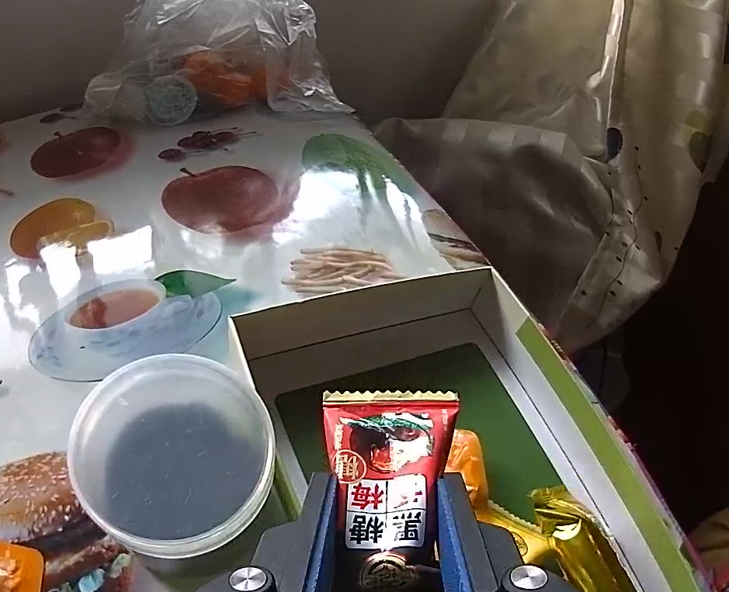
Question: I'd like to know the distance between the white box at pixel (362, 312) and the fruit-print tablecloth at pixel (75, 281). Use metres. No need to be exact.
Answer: 0.17 m.

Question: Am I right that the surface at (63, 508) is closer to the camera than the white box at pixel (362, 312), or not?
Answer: Yep.

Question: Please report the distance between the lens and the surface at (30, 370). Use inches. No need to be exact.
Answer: 8 in.

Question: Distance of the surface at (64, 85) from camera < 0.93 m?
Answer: Yep.

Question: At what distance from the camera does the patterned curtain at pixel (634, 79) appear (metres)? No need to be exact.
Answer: 0.45 m.

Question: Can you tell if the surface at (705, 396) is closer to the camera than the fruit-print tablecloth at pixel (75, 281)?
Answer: Nope.

